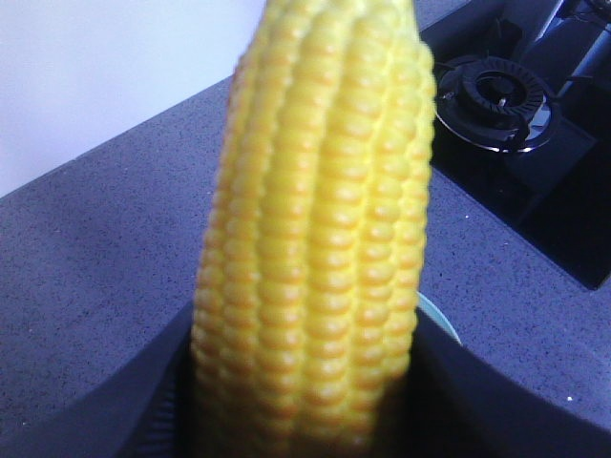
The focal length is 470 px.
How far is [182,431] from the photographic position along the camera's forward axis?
9.0 centimetres

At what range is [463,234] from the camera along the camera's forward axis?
544 mm

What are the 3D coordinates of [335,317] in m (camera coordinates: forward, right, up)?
(0.083, 0.007, -0.020)

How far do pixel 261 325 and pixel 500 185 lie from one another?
1.853ft

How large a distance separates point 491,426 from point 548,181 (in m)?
0.60

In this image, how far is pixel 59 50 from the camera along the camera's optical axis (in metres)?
0.46

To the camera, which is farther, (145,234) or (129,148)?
(129,148)

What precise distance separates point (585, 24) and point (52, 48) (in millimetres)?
794

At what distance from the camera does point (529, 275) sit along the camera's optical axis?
0.52m

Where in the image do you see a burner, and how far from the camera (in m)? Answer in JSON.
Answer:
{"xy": [501, 91], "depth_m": 0.625}

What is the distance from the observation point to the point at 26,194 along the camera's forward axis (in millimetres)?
537

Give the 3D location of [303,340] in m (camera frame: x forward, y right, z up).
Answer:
(0.082, 0.002, -0.024)

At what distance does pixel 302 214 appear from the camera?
82mm

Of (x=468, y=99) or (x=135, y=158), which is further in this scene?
(x=468, y=99)

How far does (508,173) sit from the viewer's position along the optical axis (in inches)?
23.35

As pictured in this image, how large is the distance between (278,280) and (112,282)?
0.45 m

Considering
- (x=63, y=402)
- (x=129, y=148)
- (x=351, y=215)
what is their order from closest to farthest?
(x=351, y=215) → (x=63, y=402) → (x=129, y=148)

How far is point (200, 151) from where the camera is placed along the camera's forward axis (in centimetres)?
58.8
